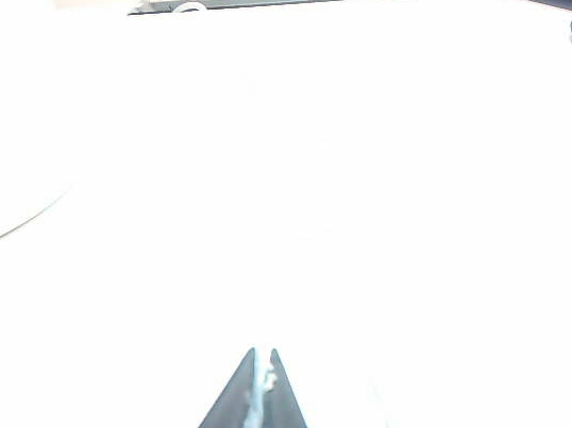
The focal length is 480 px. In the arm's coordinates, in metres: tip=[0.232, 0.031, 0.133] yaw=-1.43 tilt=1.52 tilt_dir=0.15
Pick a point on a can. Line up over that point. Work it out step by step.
Can: at (1, 99)
Going straight down, the gripper lands: below the image
Gap right in the image ≈ -0.177 m
Gap up in the image ≈ 0.194 m
Image right, in the arm's axes = (cos(yaw), sin(yaw)) = (cos(-1.43), sin(-1.43)) = (0.140, -0.990)
Image up, in the arm's axes = (-sin(yaw), cos(yaw)) = (0.990, 0.140)
Move = gap right * image right + gap up * image up = -0.177 * (0.140, -0.990) + 0.194 * (0.990, 0.140) = (0.167, 0.202) m
Target = tip + move = (0.232, 0.031) + (0.167, 0.202) = (0.399, 0.233) m
Distance to move = sqrt(0.167^2 + 0.202^2) = 0.262 m
Lined up already (within 0.02 m)? 0.262 >= 0.02, so no
